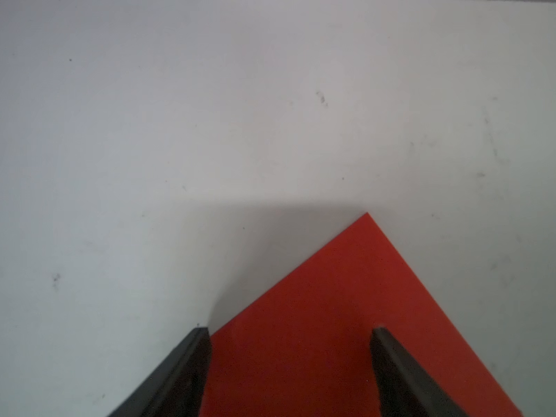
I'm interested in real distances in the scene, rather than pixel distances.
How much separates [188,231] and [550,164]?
180 millimetres

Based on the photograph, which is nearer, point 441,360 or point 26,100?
point 441,360

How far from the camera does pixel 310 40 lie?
5.27 inches

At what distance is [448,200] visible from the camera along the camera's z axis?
108 millimetres

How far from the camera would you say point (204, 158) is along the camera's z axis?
0.118 meters

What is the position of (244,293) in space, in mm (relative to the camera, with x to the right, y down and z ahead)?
(-14, 34, 102)

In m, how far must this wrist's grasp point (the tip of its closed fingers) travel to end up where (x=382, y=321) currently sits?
0.040

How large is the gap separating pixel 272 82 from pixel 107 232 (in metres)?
0.107

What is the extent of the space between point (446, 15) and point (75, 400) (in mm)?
257

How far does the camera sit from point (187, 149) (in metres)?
0.120

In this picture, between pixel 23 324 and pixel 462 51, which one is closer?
pixel 23 324

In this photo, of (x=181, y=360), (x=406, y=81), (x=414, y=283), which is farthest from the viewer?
(x=406, y=81)

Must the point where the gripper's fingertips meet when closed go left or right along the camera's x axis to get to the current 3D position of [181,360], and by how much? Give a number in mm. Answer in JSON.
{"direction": "left", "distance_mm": 36}

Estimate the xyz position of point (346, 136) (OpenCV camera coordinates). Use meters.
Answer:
(0.035, -0.034, 0.118)

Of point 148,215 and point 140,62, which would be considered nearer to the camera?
point 148,215

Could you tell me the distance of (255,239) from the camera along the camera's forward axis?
10.8cm

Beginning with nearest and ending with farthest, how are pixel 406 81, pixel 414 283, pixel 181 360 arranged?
1. pixel 181 360
2. pixel 414 283
3. pixel 406 81

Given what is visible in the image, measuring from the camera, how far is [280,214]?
0.361ft

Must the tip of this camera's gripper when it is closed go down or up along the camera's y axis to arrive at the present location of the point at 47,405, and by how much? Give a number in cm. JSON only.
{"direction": "down", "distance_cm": 2.2}

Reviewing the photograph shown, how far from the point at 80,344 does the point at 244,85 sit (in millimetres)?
134

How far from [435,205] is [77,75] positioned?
19.9cm

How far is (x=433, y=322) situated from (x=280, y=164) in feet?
0.305

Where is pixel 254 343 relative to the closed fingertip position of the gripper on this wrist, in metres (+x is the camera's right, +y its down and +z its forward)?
(-0.014, 0.002, 0.002)

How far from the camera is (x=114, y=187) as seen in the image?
0.116 m

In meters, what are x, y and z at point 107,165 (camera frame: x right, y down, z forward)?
(-0.084, -0.020, 0.119)

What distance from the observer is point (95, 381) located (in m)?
0.097

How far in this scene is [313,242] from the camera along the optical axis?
106 millimetres
